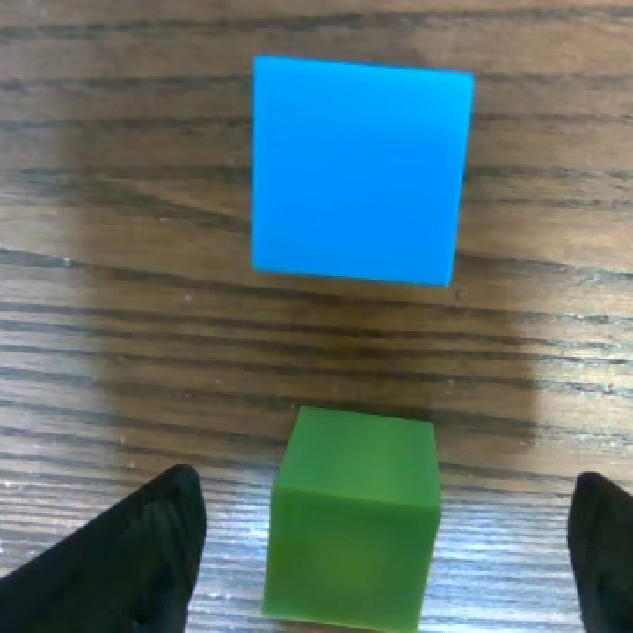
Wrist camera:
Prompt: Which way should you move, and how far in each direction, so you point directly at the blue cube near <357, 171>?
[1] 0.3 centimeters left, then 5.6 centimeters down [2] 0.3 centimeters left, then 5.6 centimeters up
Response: [2]

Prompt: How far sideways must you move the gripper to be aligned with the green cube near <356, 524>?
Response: 0.4 centimeters left

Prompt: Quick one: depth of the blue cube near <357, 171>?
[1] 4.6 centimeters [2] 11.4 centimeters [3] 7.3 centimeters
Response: [3]

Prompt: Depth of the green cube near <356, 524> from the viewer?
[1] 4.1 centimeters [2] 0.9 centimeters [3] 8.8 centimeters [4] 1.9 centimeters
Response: [3]

